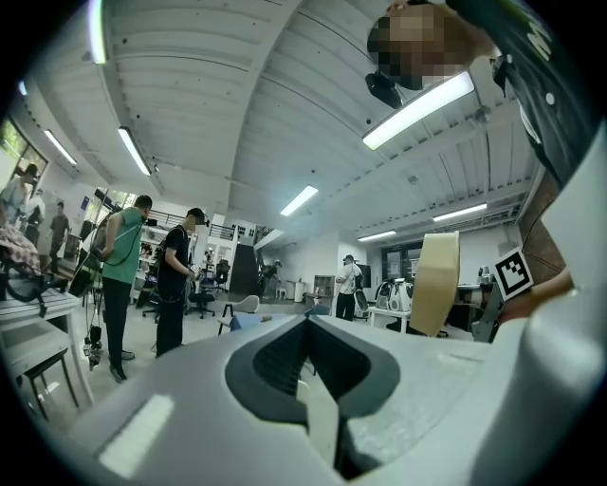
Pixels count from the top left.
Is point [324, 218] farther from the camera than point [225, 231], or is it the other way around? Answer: point [225, 231]
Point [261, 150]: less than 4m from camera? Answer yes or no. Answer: yes
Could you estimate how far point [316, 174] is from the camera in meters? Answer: roughly 2.30m
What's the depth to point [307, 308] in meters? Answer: roughly 4.38m
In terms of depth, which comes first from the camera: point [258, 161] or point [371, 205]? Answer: point [258, 161]
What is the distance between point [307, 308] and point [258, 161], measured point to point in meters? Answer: roughly 4.17m
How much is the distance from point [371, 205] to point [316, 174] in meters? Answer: roughly 1.54m
